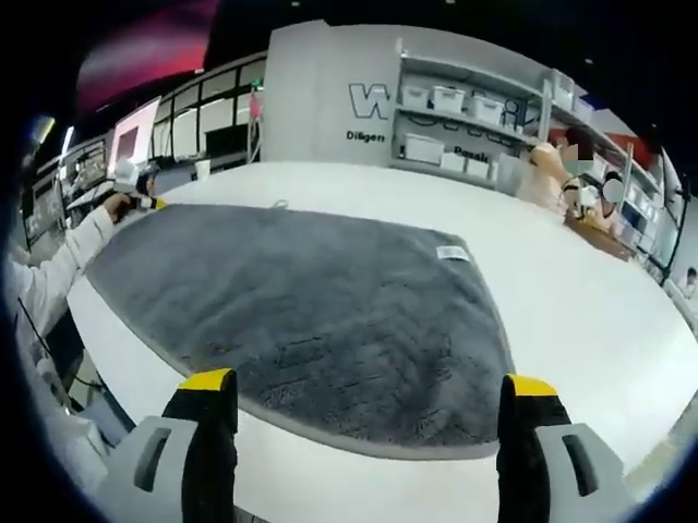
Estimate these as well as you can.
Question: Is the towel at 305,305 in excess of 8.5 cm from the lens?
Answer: yes

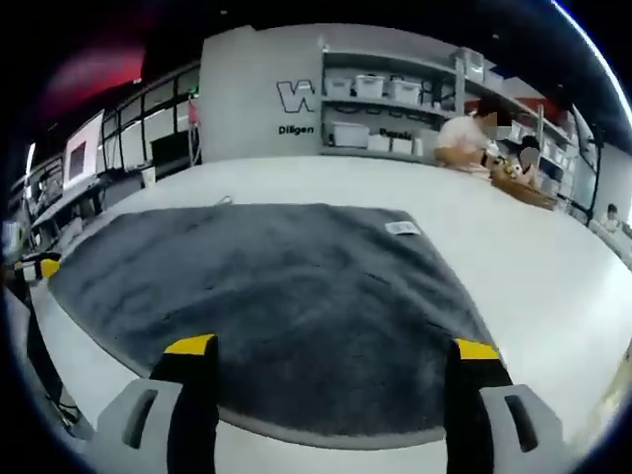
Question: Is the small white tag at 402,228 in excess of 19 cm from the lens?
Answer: yes

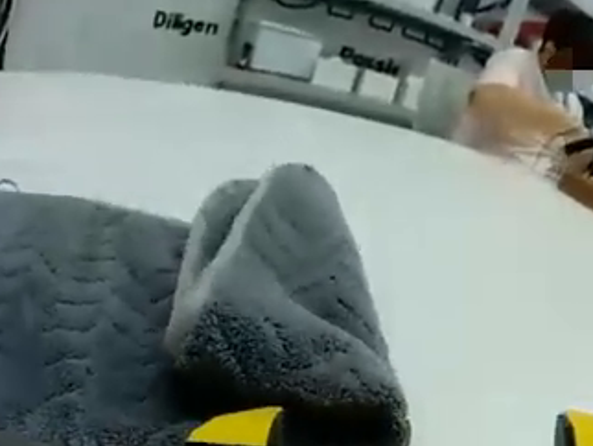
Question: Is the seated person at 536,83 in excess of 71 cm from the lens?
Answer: yes

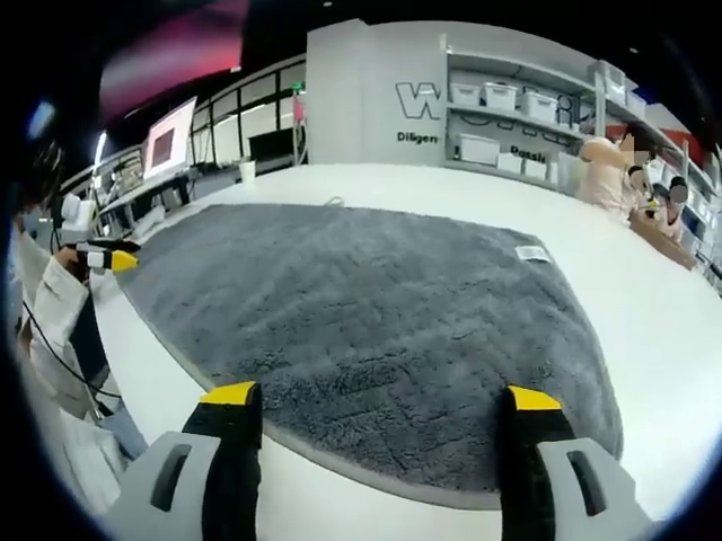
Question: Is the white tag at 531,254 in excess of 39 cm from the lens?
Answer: no

